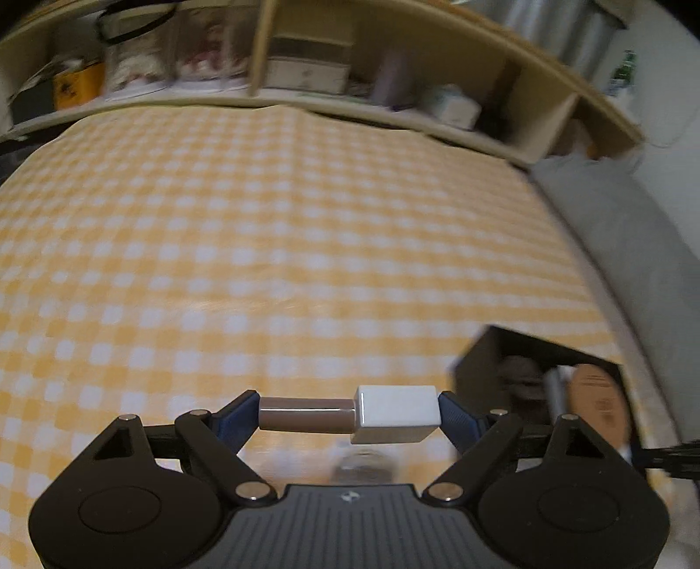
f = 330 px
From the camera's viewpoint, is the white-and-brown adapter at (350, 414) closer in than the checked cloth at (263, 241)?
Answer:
Yes.
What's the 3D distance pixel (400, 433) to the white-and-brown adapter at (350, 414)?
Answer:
About 2 cm.
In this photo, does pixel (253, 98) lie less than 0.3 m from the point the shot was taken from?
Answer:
No.
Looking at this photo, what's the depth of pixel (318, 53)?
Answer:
About 52 cm.
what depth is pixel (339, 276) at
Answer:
About 33 cm.
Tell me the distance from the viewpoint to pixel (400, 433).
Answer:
About 13 cm.
